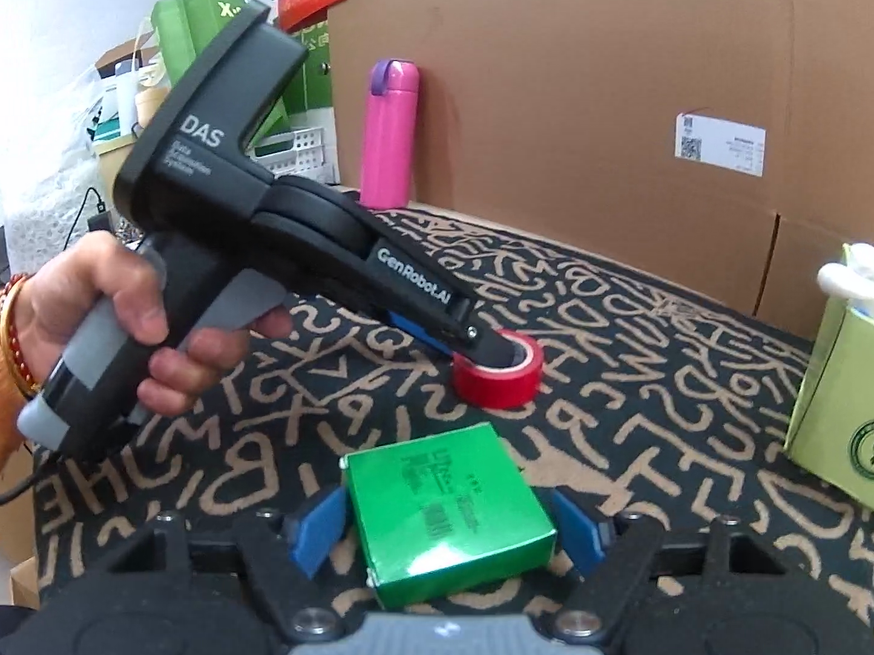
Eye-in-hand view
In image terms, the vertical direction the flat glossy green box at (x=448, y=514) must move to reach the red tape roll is up.
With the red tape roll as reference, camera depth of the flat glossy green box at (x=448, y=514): closer.
